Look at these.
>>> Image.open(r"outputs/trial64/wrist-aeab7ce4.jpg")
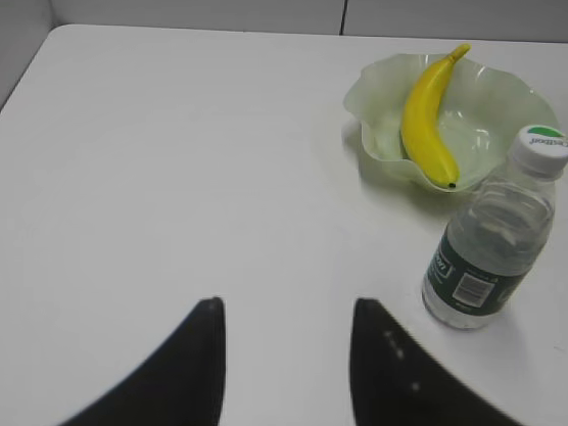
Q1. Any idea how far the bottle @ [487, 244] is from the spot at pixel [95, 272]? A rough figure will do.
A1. 30 cm

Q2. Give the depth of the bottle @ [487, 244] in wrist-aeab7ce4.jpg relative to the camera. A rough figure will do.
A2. 33 cm

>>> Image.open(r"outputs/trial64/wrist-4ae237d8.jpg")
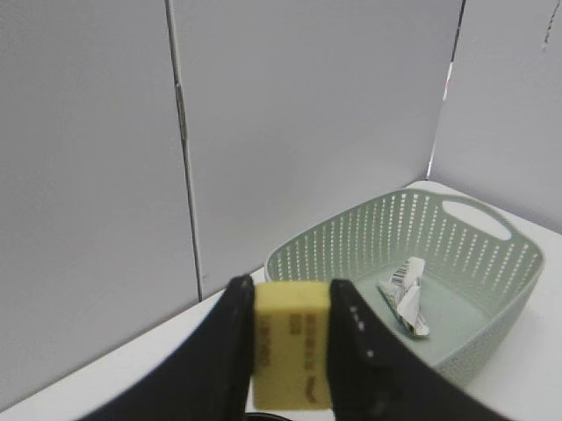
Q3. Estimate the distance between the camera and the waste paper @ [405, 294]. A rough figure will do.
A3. 39 cm

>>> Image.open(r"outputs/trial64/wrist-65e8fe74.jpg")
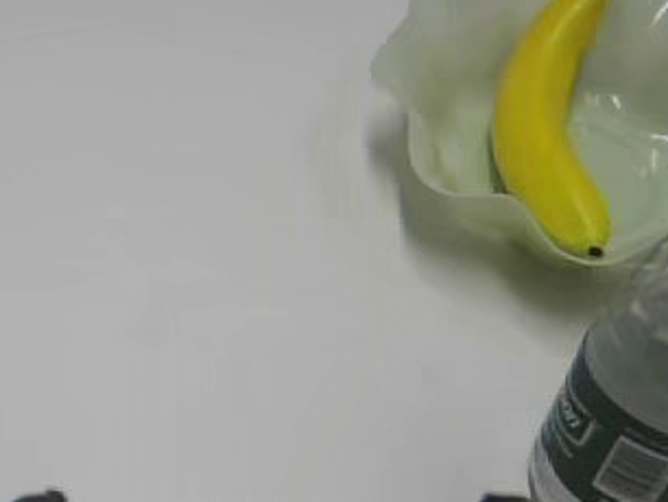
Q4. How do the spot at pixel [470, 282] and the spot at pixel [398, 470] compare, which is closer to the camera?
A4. the spot at pixel [398, 470]

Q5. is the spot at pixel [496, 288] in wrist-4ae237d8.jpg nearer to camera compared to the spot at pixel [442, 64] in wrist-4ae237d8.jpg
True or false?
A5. true

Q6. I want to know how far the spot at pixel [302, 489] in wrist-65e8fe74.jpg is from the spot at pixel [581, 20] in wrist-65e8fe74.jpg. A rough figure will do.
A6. 30 cm

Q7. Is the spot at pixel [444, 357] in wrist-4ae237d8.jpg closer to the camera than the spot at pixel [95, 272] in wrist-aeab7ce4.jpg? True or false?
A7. true

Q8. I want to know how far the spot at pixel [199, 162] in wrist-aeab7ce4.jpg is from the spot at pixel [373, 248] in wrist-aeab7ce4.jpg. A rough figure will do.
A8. 20 cm

